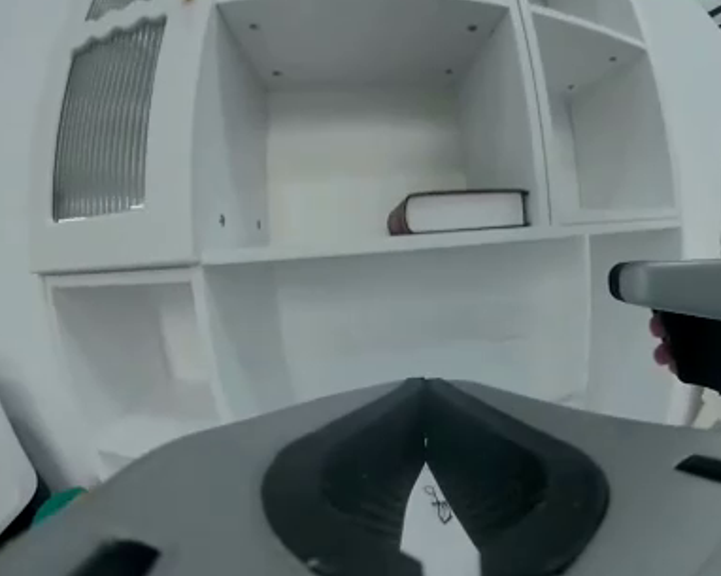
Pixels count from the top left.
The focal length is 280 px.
The depth of the spot at (669, 235) is 30.9 cm.
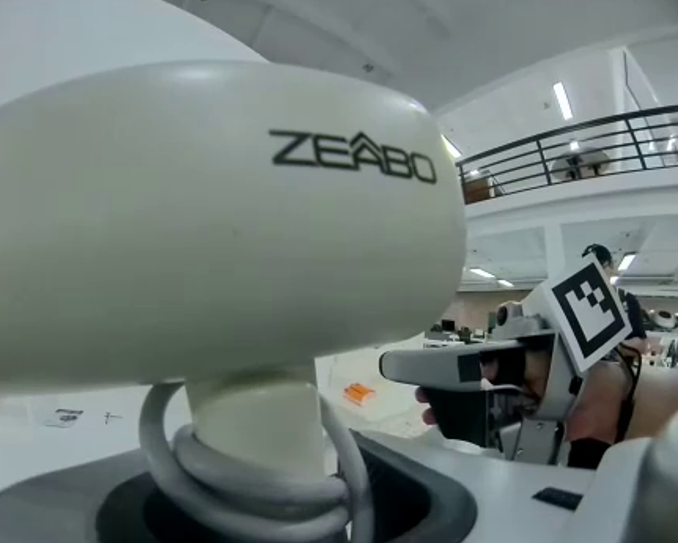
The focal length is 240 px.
The depth of the spot at (438, 137) is 8.4 cm.
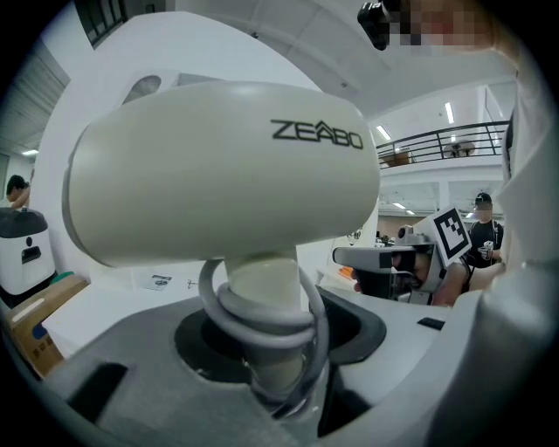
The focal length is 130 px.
The depth of the hair dryer near (219, 167) is 4.2 cm.
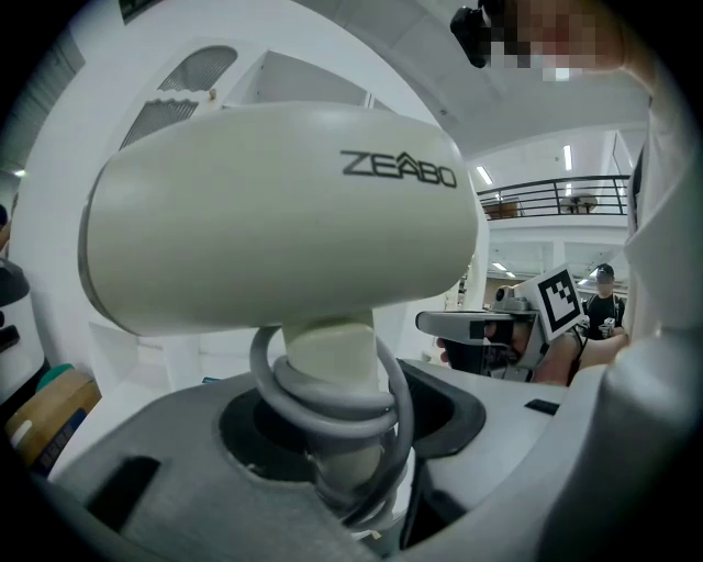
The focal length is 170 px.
The depth of the dryer near (276, 225) is 4.2 cm.
